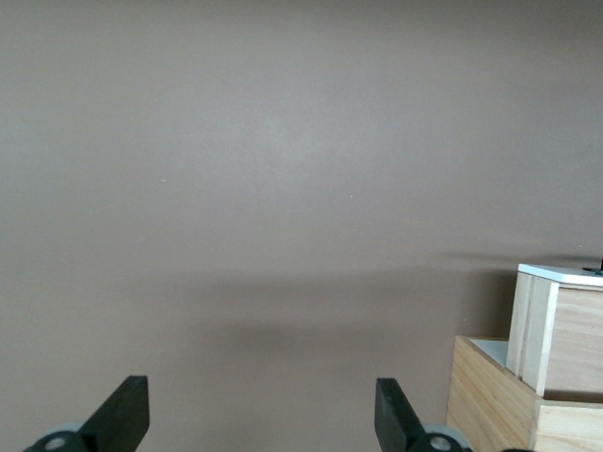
In the left-right direction, how far is the box at [555, 349] from the fingers?
[A] 325 mm right
[B] 325 mm left
Answer:
[A]
How far is the box at [555, 349] in front of your fingers, counting only the direction they point?
[A] 278 mm
[B] 128 mm
[C] 605 mm
Answer:
[A]
